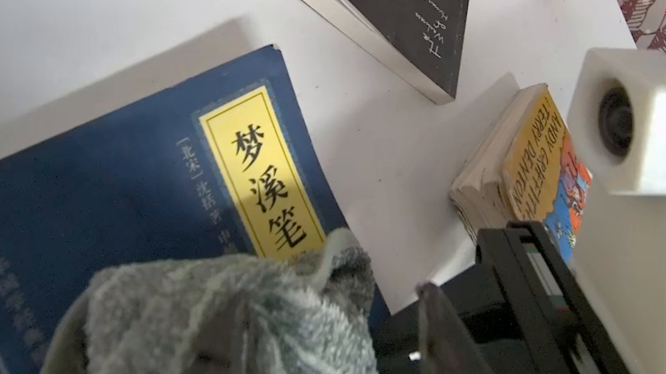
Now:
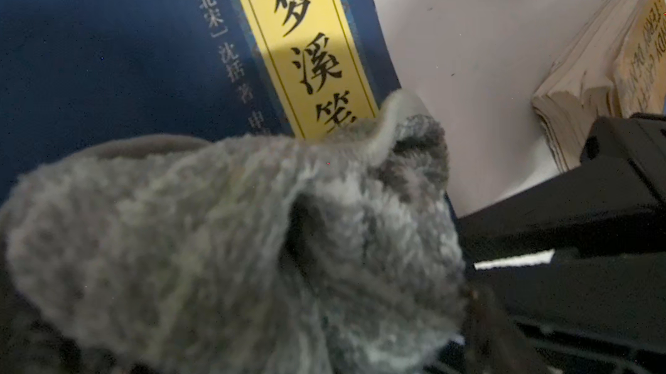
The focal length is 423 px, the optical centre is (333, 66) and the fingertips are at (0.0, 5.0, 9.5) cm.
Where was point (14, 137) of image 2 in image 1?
[55, 268]
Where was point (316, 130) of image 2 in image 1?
[269, 240]
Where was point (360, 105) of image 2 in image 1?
[303, 217]
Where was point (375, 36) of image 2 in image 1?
[312, 162]
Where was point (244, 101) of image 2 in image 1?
[215, 223]
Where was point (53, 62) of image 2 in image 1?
[82, 211]
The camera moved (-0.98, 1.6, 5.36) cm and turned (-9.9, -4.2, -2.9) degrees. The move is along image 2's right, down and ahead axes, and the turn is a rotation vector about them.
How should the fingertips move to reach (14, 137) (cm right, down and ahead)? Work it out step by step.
Same point in image 1: (55, 268)
Lens distortion: small
Corrected for the turn = (55, 268) rotated by (9.9, 4.2, 2.9) degrees = (105, 166)
Disparity in x = 105 − 14 = 91 px
Pixels from centre = 105 − 333 = -228 px
Depth = (focal length × move right − pixels from centre × move ahead) / disparity = (423 × (-0.98) − (-228) × 5.36) / 91 = (-414.54 − (-1222.08)) / 91 = 807.54 / 91 = 8.9 cm
Right of the camera = (x − centre x) × depth / focal length = (14 − 333) × 8.9 / 423 = -6.7 cm
Down from the camera = (y − centre y) × depth / focal length = (137 − 66) × 8.9 / 423 = 1.5 cm
Offset = (right, down, depth) − fingertips = (-6.7, 1.5, 8.9) − (0.0, 5.0, 9.5) = (-6.7, -3.5, -0.6) cm
If I closed now, would that point be between the fingertips? no
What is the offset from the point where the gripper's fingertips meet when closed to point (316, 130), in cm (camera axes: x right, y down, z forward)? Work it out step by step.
Same point in image 1: (269, 240)
Lens distortion: small, but non-square pixels can throw off triangulation
Depth ≈ 12.3 cm
Right of the camera ≈ -0.5 cm
Down from the camera ≈ 1.7 cm
Offset = (right, down, depth) − fingertips = (-0.5, 1.7, 12.3) − (0.0, 5.0, 9.5) = (-0.5, -3.3, 2.8) cm
If I closed now, would that point be between the fingertips? no
